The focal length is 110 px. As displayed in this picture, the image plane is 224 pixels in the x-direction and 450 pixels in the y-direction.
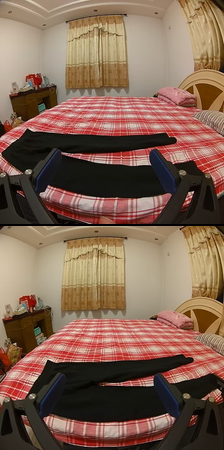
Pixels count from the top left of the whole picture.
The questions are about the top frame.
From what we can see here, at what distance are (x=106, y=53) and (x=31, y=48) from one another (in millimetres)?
2076

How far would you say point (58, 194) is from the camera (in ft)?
0.74

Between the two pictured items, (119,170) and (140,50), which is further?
(140,50)

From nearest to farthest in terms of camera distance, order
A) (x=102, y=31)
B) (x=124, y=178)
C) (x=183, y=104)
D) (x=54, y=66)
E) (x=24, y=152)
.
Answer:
(x=124, y=178) < (x=24, y=152) < (x=183, y=104) < (x=102, y=31) < (x=54, y=66)

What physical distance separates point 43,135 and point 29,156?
18.3 cm

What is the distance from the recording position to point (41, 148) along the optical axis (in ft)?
1.24

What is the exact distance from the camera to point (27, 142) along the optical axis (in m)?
0.39

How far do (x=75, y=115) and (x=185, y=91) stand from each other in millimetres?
1444

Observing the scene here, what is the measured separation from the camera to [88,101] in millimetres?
1346

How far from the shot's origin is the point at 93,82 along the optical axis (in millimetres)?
2404

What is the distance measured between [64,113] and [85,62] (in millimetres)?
1863

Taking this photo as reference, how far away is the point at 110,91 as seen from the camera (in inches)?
98.53

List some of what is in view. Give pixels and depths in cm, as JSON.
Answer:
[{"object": "red plaid bed", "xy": [121, 117], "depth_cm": 80.6}]

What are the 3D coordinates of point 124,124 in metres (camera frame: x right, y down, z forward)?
(0.085, 0.084, 0.681)

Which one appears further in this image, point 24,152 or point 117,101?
point 117,101

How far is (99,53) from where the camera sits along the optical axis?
2.17 m

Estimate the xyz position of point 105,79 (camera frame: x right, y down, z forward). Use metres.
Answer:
(-0.134, -0.756, 2.369)

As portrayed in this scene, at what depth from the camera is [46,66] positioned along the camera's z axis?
235.9 centimetres
